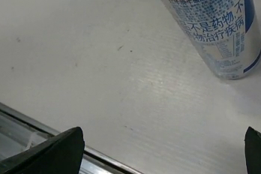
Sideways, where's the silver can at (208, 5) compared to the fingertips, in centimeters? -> right 2.4 cm
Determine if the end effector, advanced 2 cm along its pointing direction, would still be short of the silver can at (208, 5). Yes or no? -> yes
